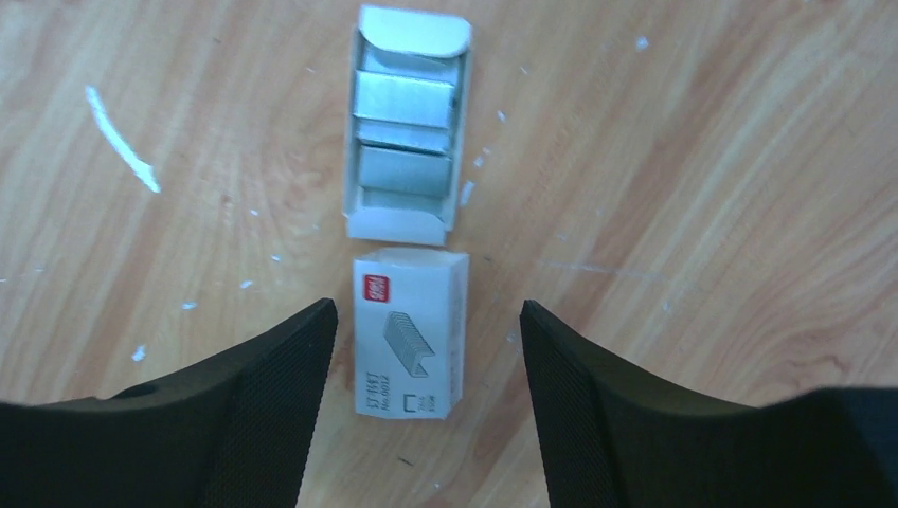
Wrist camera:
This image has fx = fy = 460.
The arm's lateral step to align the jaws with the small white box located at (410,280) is 0.4 centimeters left.
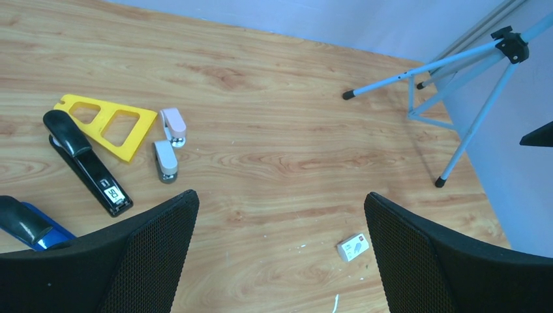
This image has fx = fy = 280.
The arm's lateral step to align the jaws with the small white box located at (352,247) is 12.4 centimeters right.
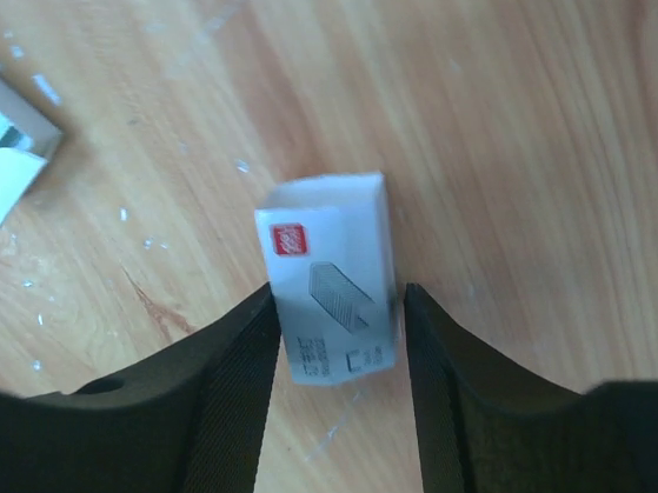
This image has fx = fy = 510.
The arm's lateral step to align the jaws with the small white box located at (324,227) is 0.3 centimeters left.
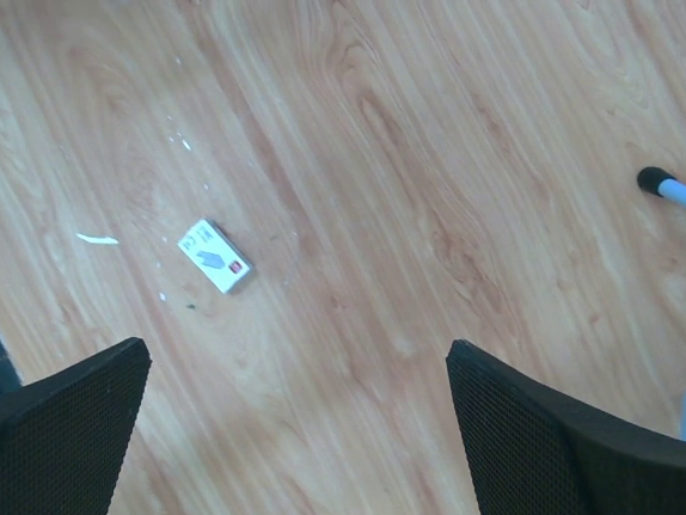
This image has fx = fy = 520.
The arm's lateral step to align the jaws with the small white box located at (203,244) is 8.3 centimeters left.
